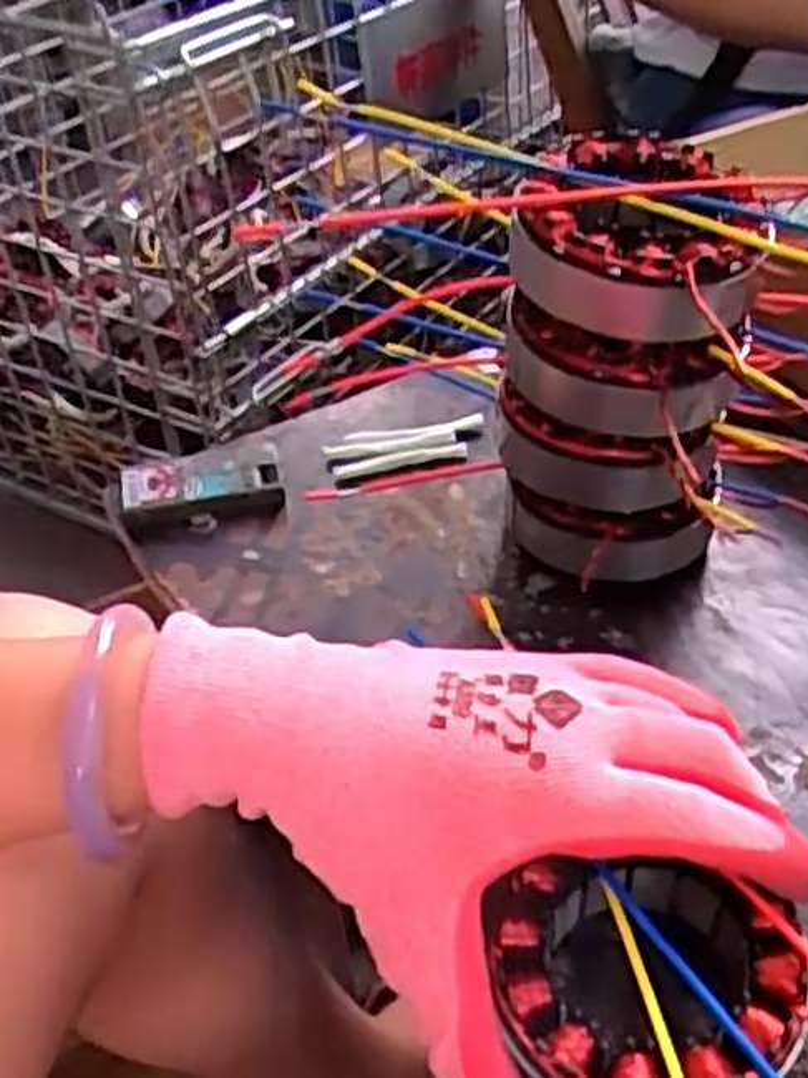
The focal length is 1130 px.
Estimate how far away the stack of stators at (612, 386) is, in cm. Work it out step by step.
Opposite edges: (649, 137), (618, 584)
Physical span ≈ 16.5 cm
Span in the image = sqrt((649 - 618)^2 + (584 - 137)^2) = 448 px
Depth = focal length * physical span / span in the image = 1130 * 16.5 / 448 = 41.6 cm
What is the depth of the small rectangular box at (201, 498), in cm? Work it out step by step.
Opposite edges: (118, 504), (280, 477)
Physical span ≈ 7.1 cm
Span in the image = sqrt((280 - 118)^2 + (504 - 477)^2) = 164 px
Depth = focal length * physical span / span in the image = 1130 * 7.1 / 164 = 48.9 cm
